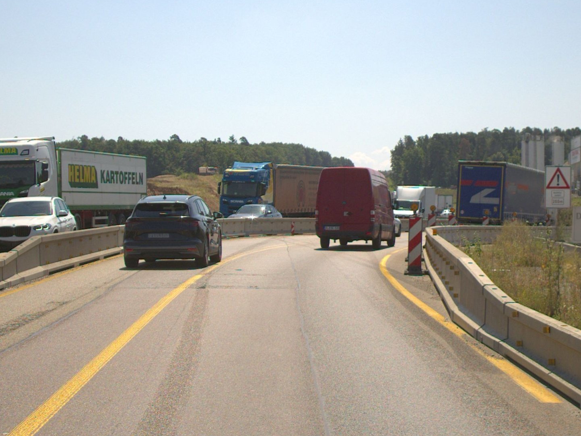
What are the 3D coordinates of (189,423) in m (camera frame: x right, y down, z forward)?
(-0.68, 1.37, 9.22)

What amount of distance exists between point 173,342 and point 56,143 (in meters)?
37.4

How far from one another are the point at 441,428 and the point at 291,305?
1027 cm

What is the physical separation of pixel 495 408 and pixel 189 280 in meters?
15.5

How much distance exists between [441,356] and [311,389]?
2.81 meters

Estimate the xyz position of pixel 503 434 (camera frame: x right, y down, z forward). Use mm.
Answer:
(1405, 1423, 9117)

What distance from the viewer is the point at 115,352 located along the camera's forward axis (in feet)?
43.8

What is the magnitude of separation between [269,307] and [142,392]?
28.0 ft

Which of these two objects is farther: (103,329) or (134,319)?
(134,319)

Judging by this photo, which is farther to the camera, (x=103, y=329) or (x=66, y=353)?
(x=103, y=329)

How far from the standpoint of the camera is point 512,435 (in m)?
8.97

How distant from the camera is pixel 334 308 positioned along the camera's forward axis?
1914 cm

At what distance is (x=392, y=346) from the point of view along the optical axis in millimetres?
14285

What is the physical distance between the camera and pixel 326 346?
14033mm

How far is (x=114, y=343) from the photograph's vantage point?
14.3 meters

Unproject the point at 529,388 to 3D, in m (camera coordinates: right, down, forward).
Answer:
(1.96, 1.39, 11.30)

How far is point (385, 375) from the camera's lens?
1203 cm

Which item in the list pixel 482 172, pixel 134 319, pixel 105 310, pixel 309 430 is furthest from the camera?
pixel 482 172

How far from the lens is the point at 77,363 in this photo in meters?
12.5

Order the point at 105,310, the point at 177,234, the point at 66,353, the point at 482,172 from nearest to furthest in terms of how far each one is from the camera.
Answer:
the point at 66,353 → the point at 105,310 → the point at 177,234 → the point at 482,172

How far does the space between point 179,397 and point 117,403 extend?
58cm

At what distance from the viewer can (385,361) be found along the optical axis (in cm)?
1298

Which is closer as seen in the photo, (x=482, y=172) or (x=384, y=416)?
(x=384, y=416)
